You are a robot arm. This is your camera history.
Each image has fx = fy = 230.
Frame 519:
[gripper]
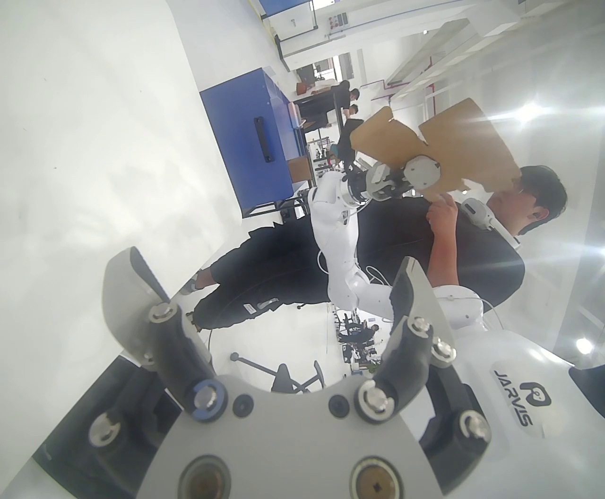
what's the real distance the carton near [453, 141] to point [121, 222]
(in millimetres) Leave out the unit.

475

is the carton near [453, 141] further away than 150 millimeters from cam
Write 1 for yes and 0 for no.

1

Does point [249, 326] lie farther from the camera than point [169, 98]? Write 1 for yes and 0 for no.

1

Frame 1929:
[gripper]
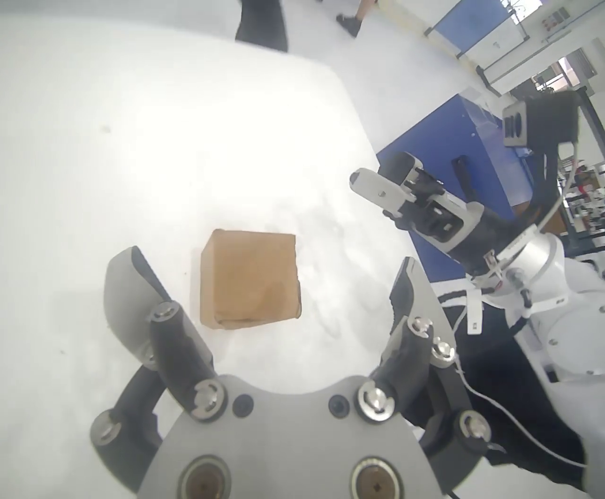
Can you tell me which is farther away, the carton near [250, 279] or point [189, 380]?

carton near [250, 279]

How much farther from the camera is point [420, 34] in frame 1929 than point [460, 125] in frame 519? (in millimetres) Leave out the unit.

3102

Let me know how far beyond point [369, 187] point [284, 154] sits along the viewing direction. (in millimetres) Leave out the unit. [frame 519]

354

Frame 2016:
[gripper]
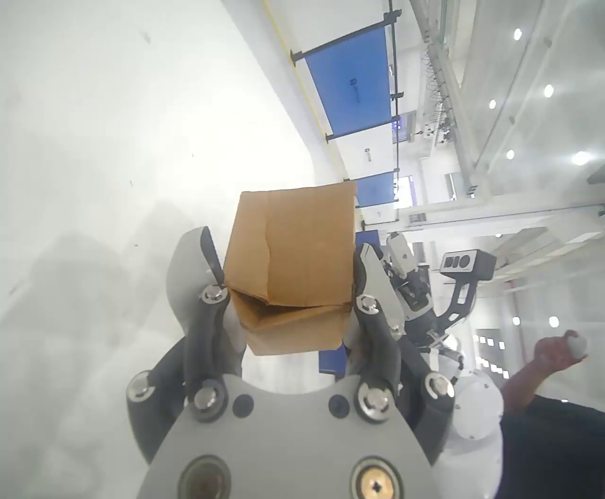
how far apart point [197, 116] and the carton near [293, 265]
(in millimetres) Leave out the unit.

224

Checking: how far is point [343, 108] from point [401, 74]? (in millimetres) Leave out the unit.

2735

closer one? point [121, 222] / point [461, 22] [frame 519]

point [121, 222]

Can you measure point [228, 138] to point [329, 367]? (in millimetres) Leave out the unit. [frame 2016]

602

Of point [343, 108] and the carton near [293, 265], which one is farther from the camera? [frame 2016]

point [343, 108]

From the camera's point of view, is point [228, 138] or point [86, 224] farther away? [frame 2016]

point [228, 138]

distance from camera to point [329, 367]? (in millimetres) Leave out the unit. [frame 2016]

618

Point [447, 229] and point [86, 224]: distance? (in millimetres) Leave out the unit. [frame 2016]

6138

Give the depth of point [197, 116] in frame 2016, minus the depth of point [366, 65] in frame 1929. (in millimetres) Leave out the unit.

-1877

